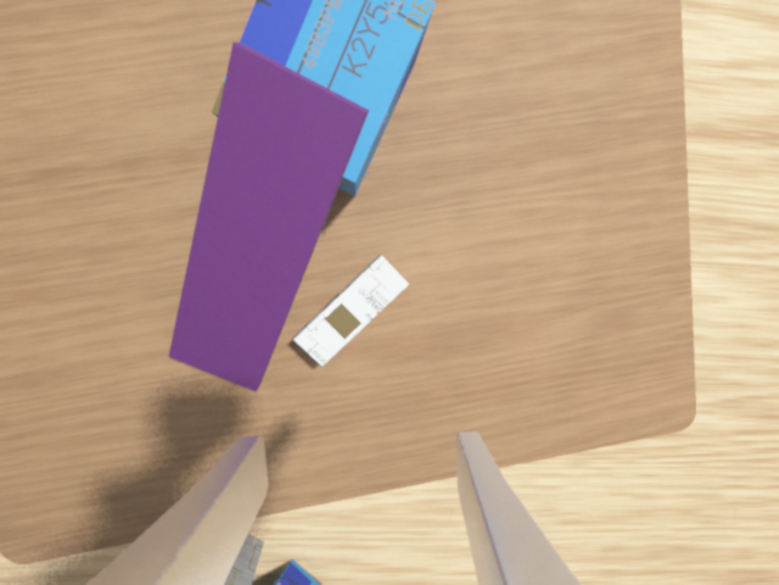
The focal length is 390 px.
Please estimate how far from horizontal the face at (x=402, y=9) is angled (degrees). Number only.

0

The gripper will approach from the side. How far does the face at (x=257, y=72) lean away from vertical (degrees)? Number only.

66

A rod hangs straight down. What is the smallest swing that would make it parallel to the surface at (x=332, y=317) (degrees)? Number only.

90

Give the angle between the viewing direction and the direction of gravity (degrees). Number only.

10

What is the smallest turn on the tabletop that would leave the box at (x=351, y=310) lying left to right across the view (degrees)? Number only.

43

